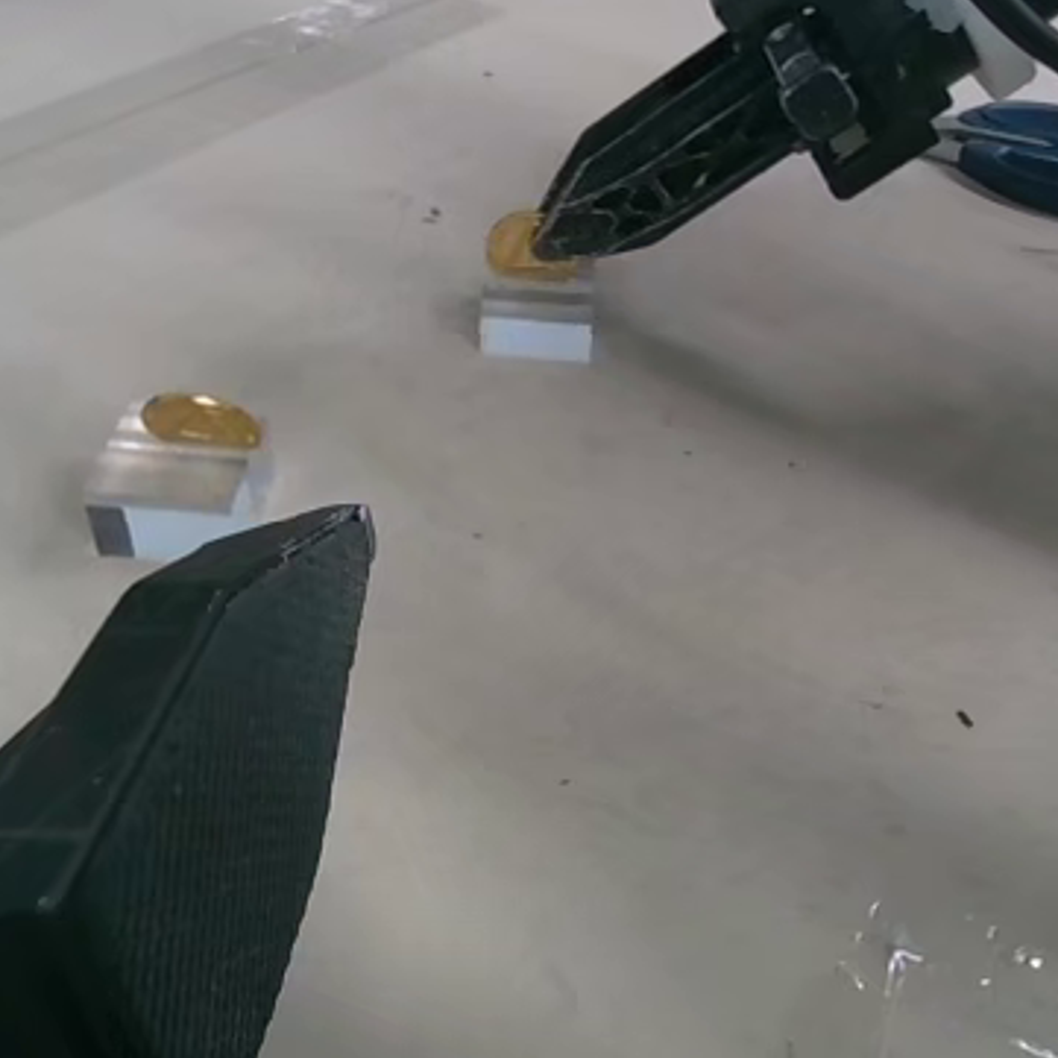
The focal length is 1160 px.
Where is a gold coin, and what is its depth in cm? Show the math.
Location: (180, 417)
Endpoints: (141, 415), (258, 425)
Size in pixels = √((258 - 141)² + (425 - 415)²) = 117 px
Actual size ≈ 2.3 cm
Depth = focal length · actual size / size in pixels = 1160 · 2.3 / 117 = 22.8 cm
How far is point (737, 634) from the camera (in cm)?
23.6
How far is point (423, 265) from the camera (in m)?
0.317
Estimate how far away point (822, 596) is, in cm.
24.7
